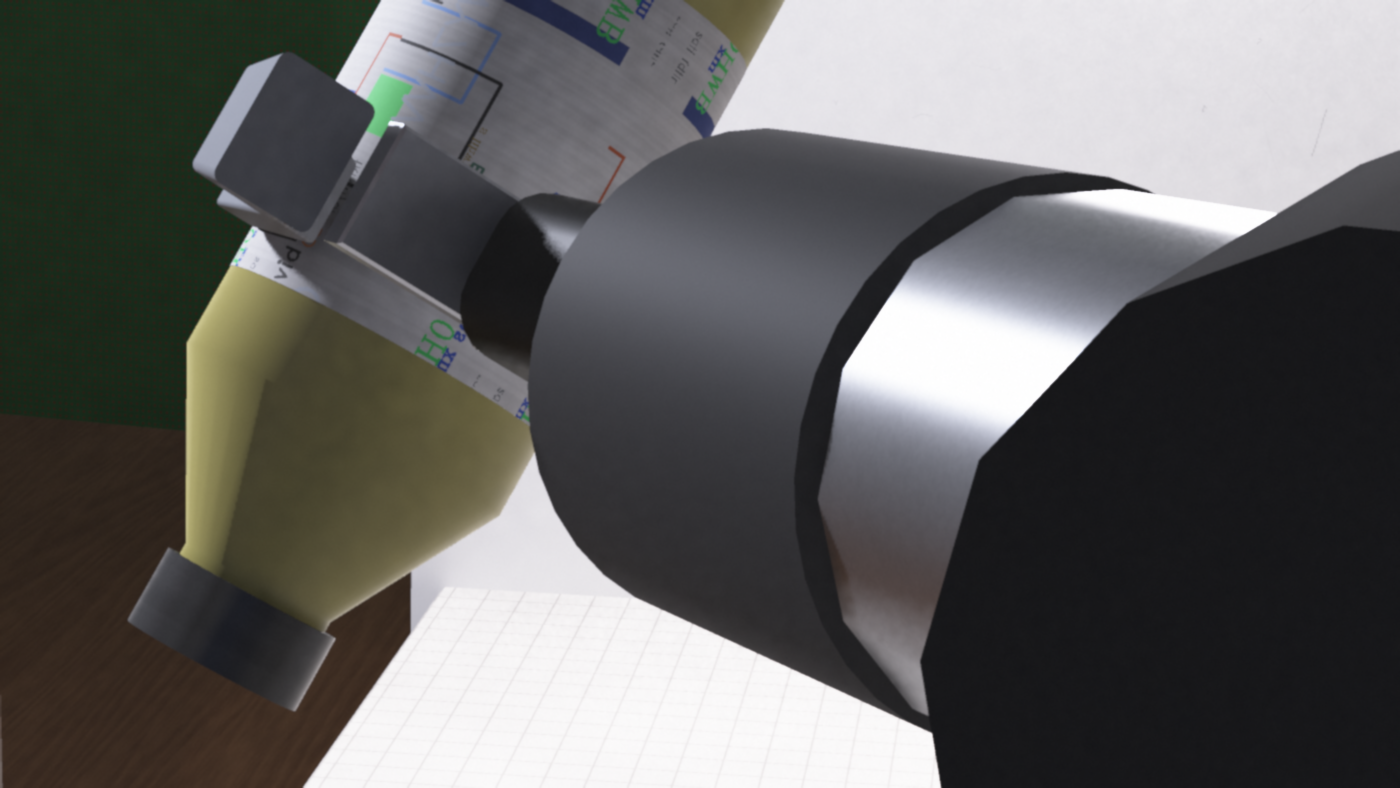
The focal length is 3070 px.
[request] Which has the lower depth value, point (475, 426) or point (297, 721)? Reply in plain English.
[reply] Point (475, 426) is in front.
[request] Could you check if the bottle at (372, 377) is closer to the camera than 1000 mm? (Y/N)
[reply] Y
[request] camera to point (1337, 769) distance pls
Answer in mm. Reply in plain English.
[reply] Roughly 239 mm from the viewpoint.
